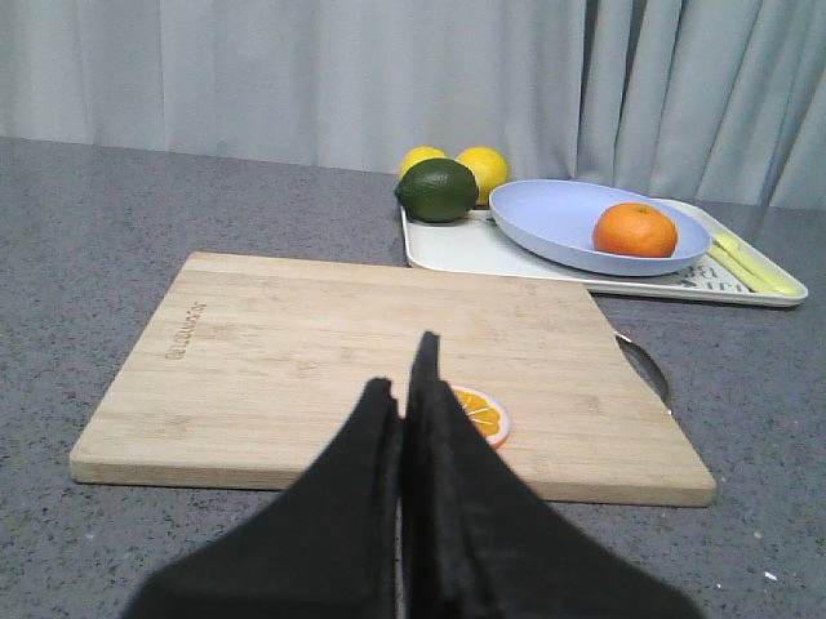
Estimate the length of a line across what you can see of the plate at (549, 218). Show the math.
Real size ~ 21.6 cm
Edges: (491, 207), (706, 250)
Size in pixels = sqrt((706 - 491)**2 + (250 - 207)**2) = 219 px
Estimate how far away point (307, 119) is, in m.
0.80
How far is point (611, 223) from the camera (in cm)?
58.9
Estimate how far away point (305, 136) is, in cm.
81.1
